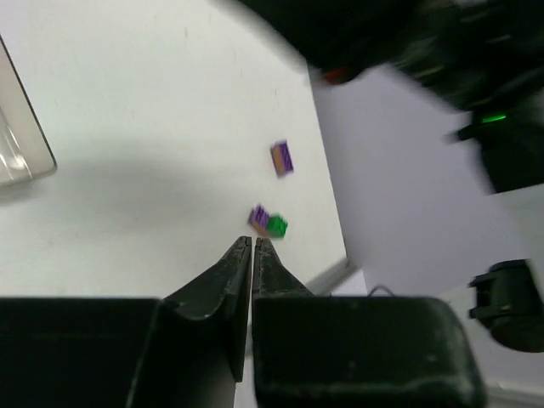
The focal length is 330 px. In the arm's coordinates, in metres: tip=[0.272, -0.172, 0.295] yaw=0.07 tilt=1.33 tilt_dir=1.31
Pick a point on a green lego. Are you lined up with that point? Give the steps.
Green lego: at (276, 225)
Going straight down, the gripper lands at: (25, 274)
Offset right in the picture ≈ 0.347 m
Offset up in the picture ≈ 0.106 m
Picture right, in the arm's axes = (cos(yaw), sin(yaw)) = (cos(0.07), sin(0.07)) = (0.998, 0.070)
Picture up, in the arm's axes = (-sin(yaw), cos(yaw)) = (-0.070, 0.998)
Move = offset right · picture right + offset up · picture up = 0.347 · (0.998, 0.070) + 0.106 · (-0.070, 0.998) = (0.339, 0.130) m
Target = tip + move = (0.272, -0.172) + (0.339, 0.130) = (0.611, -0.042) m
Distance to move = √(0.339² + 0.130²) = 0.363 m
Lined up (within 0.02 m)? 0.363 ≥ 0.02, so no
